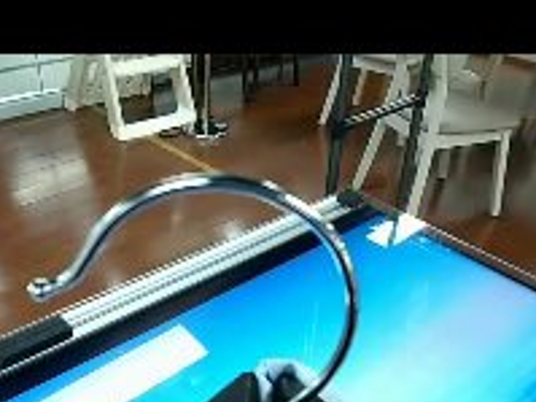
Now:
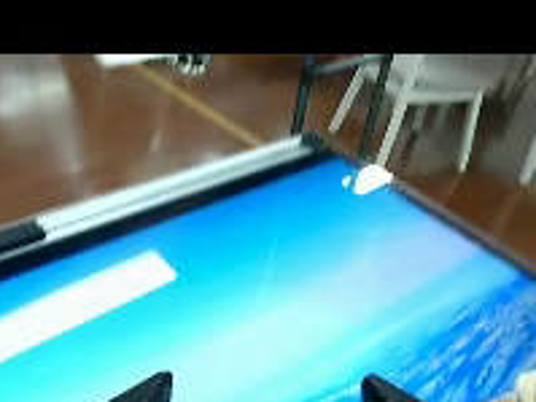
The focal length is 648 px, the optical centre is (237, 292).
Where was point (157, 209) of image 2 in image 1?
[190, 290]
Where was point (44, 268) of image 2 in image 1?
[71, 369]
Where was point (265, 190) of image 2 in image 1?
[304, 258]
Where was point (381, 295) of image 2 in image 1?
[451, 366]
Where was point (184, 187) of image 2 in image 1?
[217, 263]
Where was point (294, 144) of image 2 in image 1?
[329, 205]
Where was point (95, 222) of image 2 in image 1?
[124, 311]
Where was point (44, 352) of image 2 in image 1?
out of view
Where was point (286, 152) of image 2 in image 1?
[321, 215]
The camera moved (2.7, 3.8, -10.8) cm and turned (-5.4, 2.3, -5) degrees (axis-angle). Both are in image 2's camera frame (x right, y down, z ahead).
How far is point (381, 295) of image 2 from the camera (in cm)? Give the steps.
Match in image 1: (451, 366)
Lens distortion: small
With the camera's turn undone = (451, 366) rotated by (5.4, -2.3, 5) degrees = (417, 321)
Parallax in x = 417 − 381 = 36 px
Pixels from centre = 417 − 237 = 180 px
Depth = (focal length × move right − pixels from centre × move ahead) ÷ parallax = (648 × 2.7 − 180 × (-10.8)) ÷ 36 = (1749.6 − (-1944)) ÷ 36 = 3693.6 ÷ 36 = 102.6 cm
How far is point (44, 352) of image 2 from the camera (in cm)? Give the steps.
Match in image 1: out of view, so can't triangulate
Estimated depth ≈ 87.2 cm
